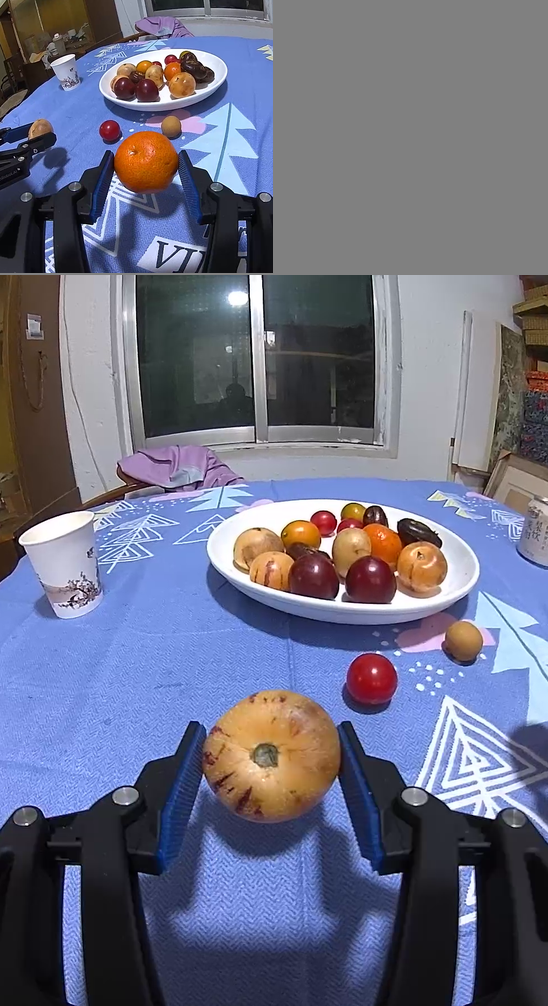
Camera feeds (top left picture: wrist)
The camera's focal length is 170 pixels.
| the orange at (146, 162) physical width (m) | 0.044 |
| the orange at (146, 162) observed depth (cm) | 10.3 |
